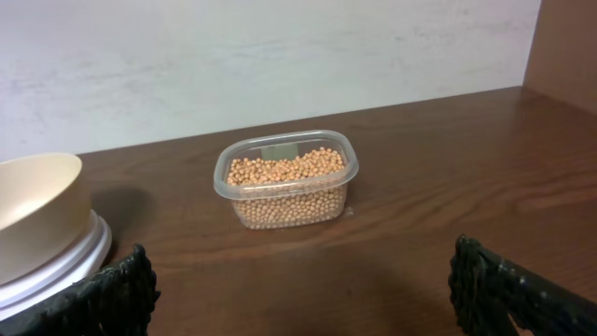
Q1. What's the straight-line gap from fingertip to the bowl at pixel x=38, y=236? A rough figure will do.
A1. Approximately 29 cm.

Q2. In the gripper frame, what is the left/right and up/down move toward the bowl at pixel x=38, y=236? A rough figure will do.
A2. 23 cm left / 10 cm down.

